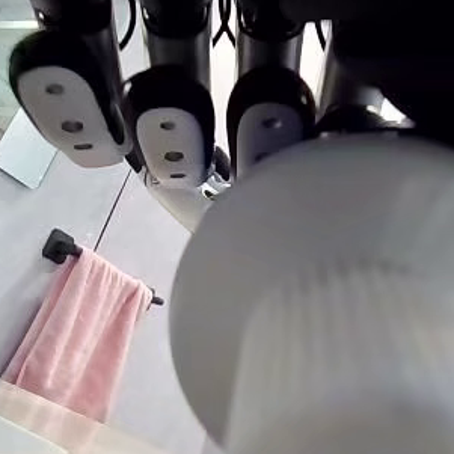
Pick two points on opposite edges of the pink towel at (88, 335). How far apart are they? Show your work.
True size ~ 19.4 cm
Edges: (39, 311), (126, 354)
Size in the image = sqrt((126 - 39)**2 + (354 - 311)**2) = 97 px
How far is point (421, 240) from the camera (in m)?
0.062
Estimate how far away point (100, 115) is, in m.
0.101
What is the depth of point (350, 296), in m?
0.058
